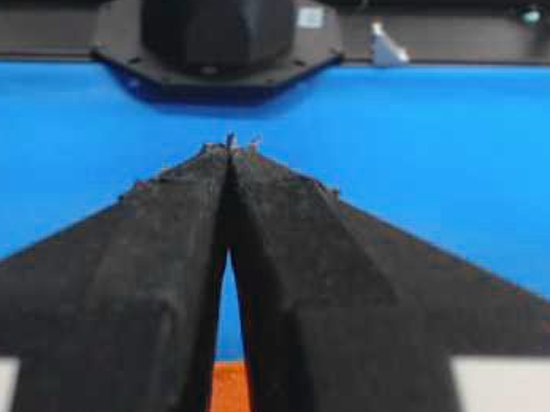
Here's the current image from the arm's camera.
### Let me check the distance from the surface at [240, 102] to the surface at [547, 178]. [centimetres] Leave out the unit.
22.9

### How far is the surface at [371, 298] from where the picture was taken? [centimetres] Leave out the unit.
8.5

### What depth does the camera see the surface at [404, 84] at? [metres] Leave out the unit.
0.804

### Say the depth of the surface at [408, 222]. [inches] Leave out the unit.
25.5

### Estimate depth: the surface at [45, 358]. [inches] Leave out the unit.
2.9

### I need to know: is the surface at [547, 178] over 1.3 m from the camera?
No

